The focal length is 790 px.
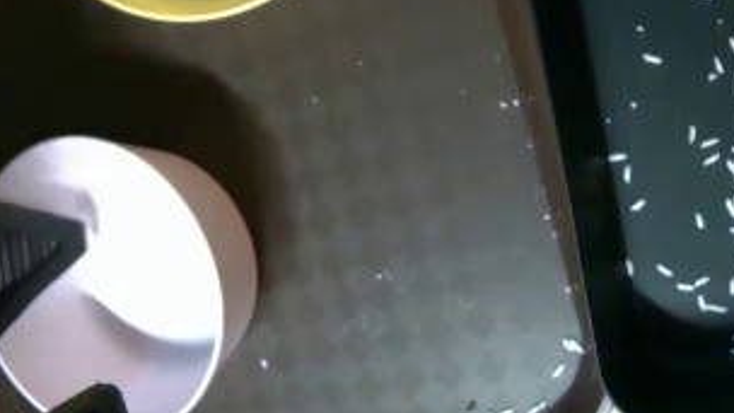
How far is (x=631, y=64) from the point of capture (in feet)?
0.85

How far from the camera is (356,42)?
29.8 cm

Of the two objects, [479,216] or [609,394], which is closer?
[609,394]

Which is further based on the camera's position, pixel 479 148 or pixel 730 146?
pixel 479 148

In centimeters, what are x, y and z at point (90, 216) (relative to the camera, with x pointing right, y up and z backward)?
(-12.1, -0.4, -35.7)

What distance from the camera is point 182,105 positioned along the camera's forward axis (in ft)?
1.10

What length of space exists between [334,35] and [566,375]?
15.6 cm

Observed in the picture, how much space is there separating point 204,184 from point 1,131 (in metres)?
0.12

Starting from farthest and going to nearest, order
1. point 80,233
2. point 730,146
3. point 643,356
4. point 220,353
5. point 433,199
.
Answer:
point 80,233 → point 220,353 → point 433,199 → point 643,356 → point 730,146

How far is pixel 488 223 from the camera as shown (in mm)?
291

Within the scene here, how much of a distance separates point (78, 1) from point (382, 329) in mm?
193

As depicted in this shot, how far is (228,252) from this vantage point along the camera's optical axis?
1.047 ft

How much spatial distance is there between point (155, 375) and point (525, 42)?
216 millimetres

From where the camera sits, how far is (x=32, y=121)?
1.212 feet

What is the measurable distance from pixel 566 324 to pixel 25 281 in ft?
0.68

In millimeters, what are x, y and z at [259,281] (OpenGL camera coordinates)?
(-44, -31, -337)

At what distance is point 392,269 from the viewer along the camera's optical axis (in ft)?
1.02

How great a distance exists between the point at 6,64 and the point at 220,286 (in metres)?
0.16

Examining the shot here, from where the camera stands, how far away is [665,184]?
262mm

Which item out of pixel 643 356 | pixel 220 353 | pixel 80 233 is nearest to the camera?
pixel 643 356

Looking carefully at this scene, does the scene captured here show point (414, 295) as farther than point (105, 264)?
No

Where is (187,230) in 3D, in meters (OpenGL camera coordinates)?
(-0.075, -0.010, -0.341)

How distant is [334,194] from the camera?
1.031 ft
